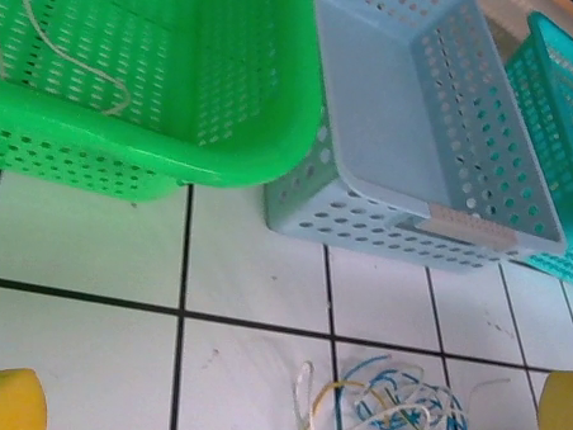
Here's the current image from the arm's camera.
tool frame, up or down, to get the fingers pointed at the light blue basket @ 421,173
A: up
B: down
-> B
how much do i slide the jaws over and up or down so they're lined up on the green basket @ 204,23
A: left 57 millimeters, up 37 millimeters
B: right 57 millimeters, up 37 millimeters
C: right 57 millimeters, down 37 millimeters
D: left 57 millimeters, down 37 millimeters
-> A
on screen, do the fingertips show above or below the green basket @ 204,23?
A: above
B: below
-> B
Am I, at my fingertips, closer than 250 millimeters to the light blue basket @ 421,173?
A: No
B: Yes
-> A
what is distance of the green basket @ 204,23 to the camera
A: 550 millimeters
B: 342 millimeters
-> B
